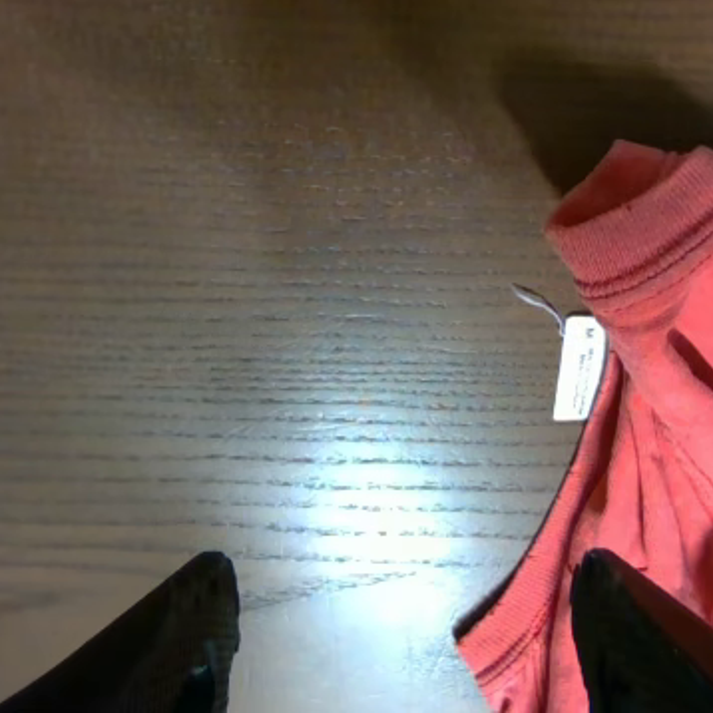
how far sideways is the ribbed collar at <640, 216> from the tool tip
right: 4.7 centimetres
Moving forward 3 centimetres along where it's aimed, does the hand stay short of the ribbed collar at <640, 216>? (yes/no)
yes
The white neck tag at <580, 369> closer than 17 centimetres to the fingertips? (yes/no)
yes
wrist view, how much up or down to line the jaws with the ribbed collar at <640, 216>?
up: 4.0 centimetres
